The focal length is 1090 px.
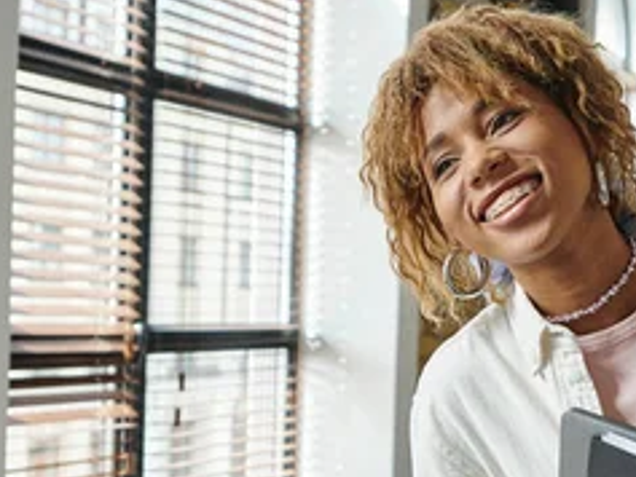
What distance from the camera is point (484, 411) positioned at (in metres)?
1.27

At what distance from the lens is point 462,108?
113 centimetres

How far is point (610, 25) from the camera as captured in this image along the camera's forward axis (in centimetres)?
517

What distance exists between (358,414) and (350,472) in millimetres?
166

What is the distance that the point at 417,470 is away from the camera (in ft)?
4.32

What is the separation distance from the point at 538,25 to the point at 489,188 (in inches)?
8.8

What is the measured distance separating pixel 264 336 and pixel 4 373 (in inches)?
42.8

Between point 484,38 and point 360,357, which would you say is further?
point 360,357

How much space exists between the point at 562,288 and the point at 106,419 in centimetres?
159

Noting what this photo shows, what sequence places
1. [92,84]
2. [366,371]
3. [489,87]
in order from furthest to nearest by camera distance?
[366,371] → [92,84] → [489,87]

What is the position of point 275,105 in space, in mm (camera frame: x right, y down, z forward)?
(-113, -356, 2961)

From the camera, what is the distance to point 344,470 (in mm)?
3055

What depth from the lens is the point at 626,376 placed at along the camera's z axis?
1208mm

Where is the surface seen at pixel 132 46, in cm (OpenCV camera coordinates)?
(-42, -44, 257)

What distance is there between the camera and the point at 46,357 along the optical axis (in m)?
2.38

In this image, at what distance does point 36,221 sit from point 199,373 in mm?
660

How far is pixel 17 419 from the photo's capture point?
232cm

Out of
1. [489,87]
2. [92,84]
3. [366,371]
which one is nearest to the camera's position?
[489,87]

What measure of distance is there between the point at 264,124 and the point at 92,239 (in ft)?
2.22

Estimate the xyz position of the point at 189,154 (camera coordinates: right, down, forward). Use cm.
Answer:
(-31, -21, 273)

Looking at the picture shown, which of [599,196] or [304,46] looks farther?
[304,46]

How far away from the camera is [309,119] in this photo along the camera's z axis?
3.08m
